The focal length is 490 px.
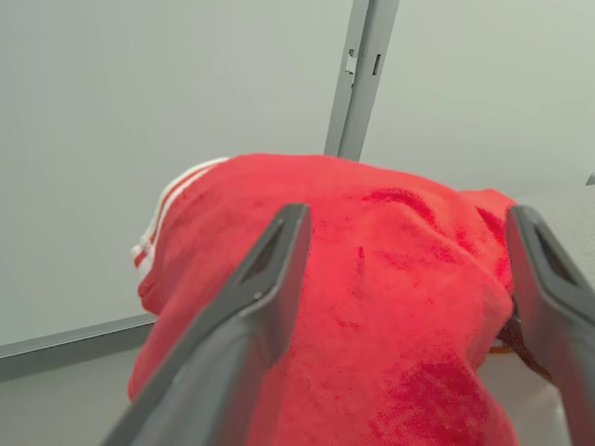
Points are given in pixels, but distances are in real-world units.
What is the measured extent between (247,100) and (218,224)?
574 mm

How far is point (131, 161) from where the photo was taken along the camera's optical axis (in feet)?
2.128

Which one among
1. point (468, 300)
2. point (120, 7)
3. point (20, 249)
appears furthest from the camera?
point (20, 249)

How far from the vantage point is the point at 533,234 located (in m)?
0.085

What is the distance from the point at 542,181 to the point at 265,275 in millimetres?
1295

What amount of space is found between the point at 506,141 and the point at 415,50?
1.277ft

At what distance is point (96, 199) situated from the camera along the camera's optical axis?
65.3 centimetres

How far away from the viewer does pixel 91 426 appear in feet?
2.262

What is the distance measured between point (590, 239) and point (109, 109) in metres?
0.612

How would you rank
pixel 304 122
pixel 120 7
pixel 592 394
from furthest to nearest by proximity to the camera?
pixel 304 122, pixel 120 7, pixel 592 394

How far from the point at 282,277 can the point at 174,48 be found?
57.7 cm

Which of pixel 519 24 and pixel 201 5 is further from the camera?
pixel 519 24

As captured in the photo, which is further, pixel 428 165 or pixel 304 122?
pixel 428 165

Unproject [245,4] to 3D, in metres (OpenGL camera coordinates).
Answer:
(-0.064, 0.272, -0.610)

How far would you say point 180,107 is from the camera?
0.641m

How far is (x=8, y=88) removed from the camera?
545 millimetres

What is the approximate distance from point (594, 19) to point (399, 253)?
116.8cm

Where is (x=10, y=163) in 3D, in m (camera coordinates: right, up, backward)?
(-0.307, 0.067, -0.585)

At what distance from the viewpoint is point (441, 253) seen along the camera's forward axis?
4.27 inches

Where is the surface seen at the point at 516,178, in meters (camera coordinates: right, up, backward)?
(0.538, 0.111, -1.124)

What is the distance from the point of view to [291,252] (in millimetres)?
89

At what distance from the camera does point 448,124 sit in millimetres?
907
